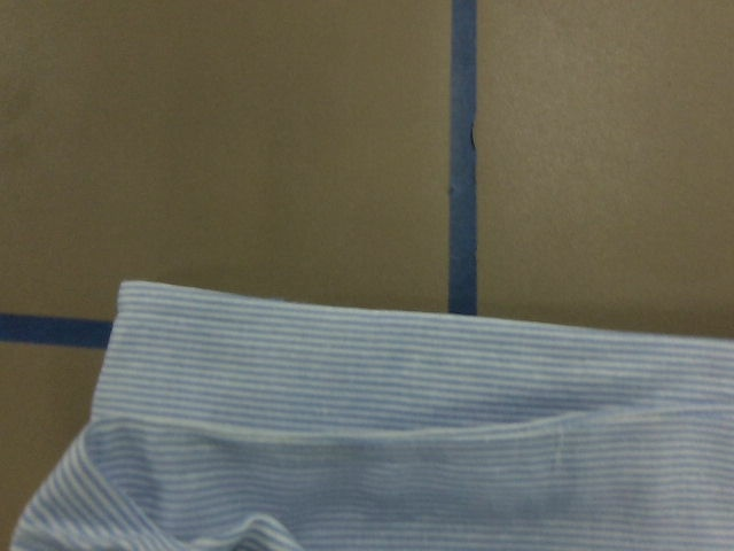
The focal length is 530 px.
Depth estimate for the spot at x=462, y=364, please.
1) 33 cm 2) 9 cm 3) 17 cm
3)
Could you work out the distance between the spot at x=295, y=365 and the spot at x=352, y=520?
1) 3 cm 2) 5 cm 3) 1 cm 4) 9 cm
2)
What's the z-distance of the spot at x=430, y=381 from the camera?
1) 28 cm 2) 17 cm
2)
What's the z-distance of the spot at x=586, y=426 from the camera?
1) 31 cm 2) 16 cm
2)
